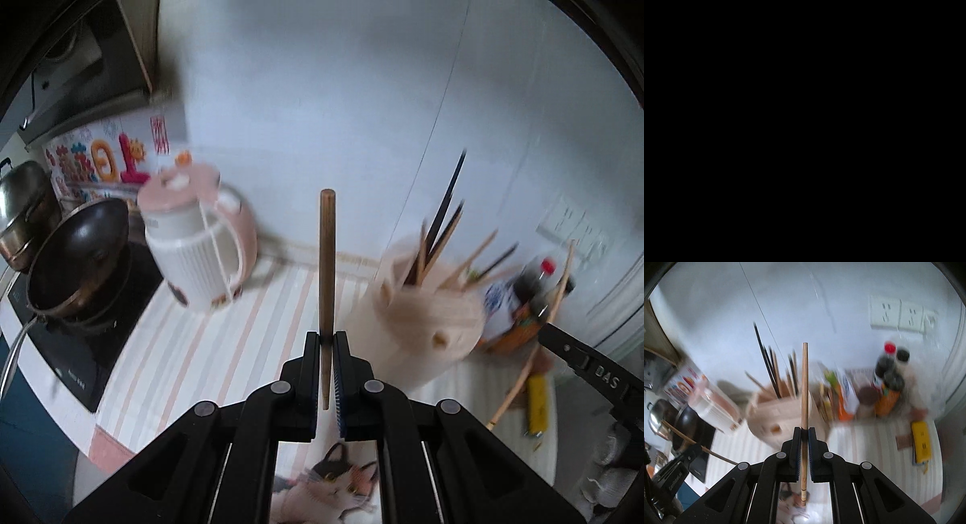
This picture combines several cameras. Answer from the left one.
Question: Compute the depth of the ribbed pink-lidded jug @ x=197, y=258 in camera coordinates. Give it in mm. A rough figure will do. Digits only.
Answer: 297

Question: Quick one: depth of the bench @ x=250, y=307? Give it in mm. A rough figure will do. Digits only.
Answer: 405

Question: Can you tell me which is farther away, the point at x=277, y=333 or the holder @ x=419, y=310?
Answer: point at x=277, y=333

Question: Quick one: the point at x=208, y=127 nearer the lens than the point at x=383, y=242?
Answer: Yes.

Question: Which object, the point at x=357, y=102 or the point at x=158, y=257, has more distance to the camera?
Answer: point at x=158, y=257

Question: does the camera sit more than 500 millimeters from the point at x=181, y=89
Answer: No.

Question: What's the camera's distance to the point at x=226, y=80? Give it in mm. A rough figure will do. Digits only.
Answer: 234

